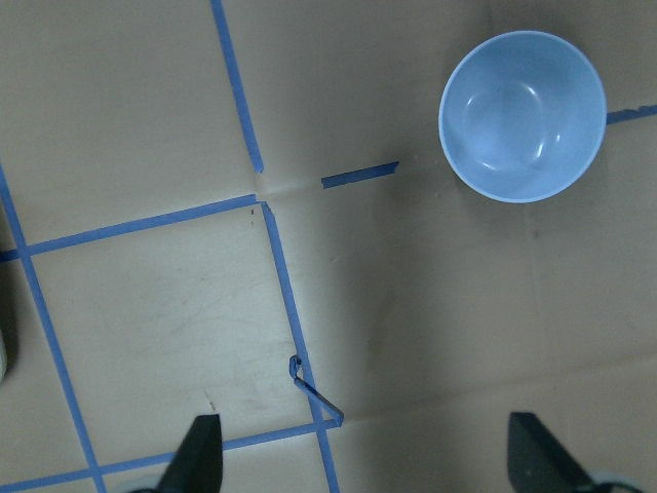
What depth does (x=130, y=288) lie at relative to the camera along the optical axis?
1.516ft

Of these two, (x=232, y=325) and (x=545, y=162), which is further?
(x=232, y=325)

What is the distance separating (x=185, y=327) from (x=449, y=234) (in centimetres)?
27.3

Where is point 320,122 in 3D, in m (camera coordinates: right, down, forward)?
(-0.011, -0.113, 0.438)

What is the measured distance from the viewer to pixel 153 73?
1.413ft

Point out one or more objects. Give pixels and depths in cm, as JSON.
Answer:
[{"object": "blue bowl", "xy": [522, 115], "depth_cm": 42.6}]

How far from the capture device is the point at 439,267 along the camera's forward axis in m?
0.459

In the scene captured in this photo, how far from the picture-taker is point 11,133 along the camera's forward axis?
43.9 cm

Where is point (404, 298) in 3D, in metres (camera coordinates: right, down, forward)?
(0.070, 0.051, 0.464)

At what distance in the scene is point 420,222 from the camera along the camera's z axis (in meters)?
0.453

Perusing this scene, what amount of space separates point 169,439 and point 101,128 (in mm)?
314

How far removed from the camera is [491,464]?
49.3cm

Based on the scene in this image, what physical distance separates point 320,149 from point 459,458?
34.5cm

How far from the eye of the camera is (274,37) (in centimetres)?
42.6

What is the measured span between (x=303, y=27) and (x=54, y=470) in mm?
510

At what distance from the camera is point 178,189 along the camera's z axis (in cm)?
44.7

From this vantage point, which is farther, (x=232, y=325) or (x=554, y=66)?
(x=232, y=325)

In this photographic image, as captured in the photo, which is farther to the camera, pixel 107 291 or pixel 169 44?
pixel 107 291
